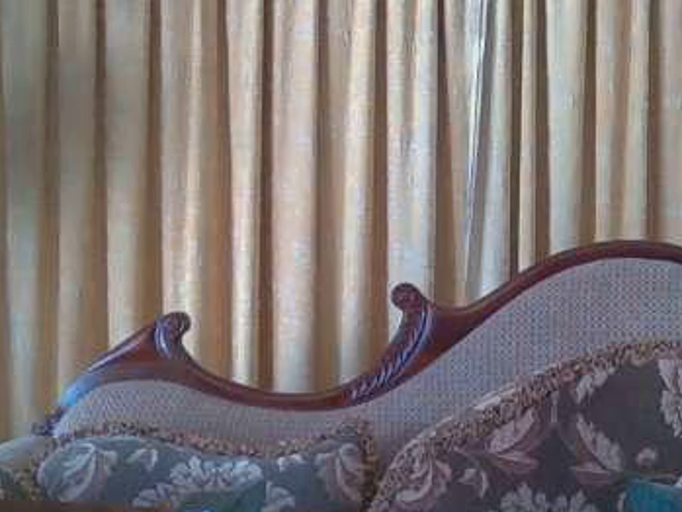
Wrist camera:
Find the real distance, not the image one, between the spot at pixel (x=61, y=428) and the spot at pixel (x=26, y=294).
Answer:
about 83 cm
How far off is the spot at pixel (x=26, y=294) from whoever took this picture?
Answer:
about 253 cm
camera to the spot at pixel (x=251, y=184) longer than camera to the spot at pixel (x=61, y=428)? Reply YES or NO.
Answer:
YES
